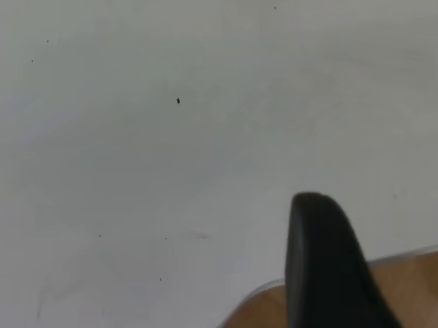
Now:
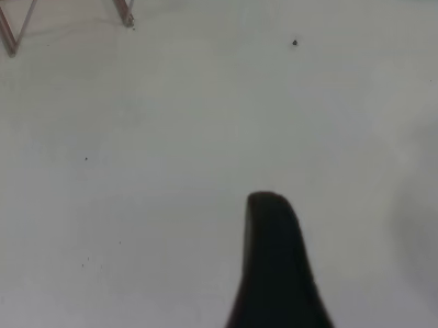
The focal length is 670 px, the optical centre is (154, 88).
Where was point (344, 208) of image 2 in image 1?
out of view
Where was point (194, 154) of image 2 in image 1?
[373, 7]
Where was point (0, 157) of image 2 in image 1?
[205, 6]
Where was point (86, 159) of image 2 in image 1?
[274, 10]
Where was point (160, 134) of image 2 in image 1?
out of view
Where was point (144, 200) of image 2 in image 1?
[325, 41]
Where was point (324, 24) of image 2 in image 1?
out of view
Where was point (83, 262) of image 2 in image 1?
[272, 84]
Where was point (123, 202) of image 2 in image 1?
[307, 42]
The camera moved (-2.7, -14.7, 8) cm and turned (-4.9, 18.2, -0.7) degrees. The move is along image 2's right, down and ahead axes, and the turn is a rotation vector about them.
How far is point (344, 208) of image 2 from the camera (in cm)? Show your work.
Same point in image 1: out of view, so can't triangulate
Depth ≈ 45.8 cm
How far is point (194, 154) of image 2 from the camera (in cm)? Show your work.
Same point in image 1: (373, 7)
Lens distortion: small
Corrected for the turn = (373, 7) rotated by (4.9, -18.2, 0.7) degrees = (155, -45)
Disparity in y = -45 - 154 = -199 px
Pixels from centre = -45 - 88 = -133 px
Depth = (focal length × move down - pixels from centre × move ahead) / disparity = (670 × (-14.7) - (-133) × 8) / (-199) = (-9849 - (-1064)) / (-199) = -8785 / (-199) = 44.1 cm
